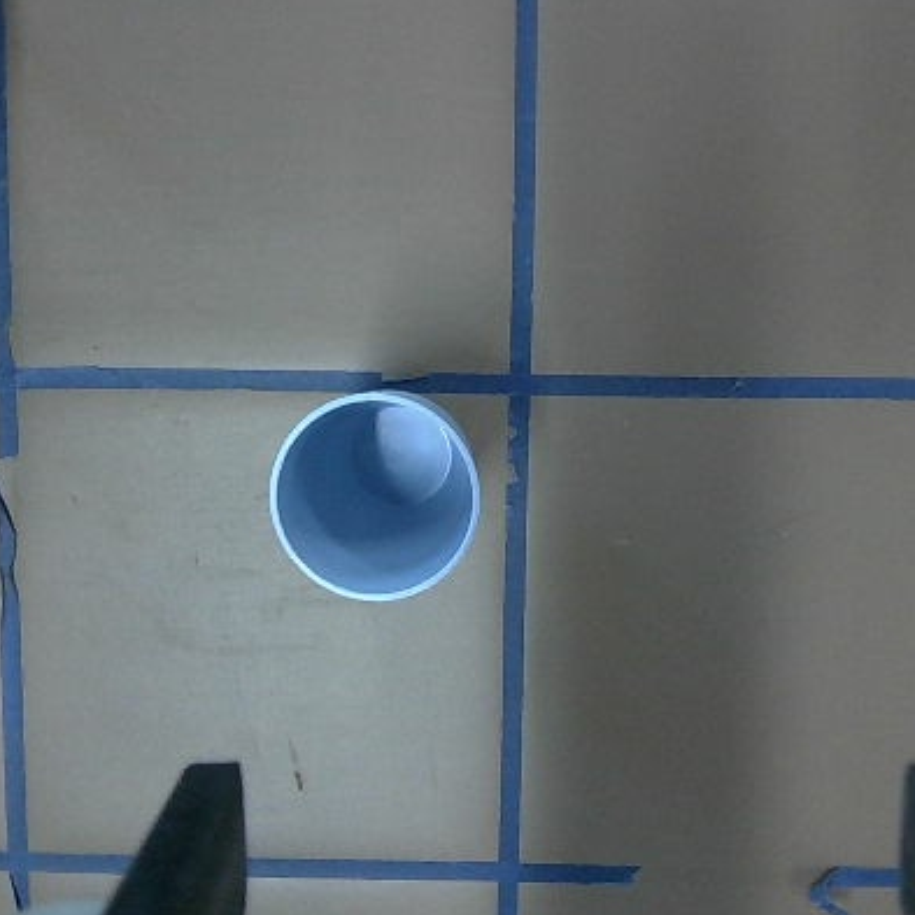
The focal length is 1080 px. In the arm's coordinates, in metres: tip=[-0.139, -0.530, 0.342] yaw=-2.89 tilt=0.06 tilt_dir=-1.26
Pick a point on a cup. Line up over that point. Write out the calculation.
Cup: pixel (373, 490)
Going straight down, the gripper lands at: (517, 484)
Error right in the image ~ -0.067 m
Error up in the image ~ -0.001 m
Image right, in the arm's axes = (cos(yaw), sin(yaw)) = (cos(-2.89), sin(-2.89)) = (-0.969, -0.249)
Image up, in the arm's axes = (-sin(yaw), cos(yaw)) = (0.249, -0.969)
Move = error right * image right + error up * image up = -0.067 * (-0.969, -0.249) + (-0.001) * (0.249, -0.969) = (0.065, 0.018) m
Target = tip + move = (-0.139, -0.530) + (0.065, 0.018) = (-0.074, -0.512) m
Distance to move = sqrt(0.065**2 + 0.018**2) = 0.067 m
Lined up already (within 0.02 m)? 0.067 >= 0.02, so no
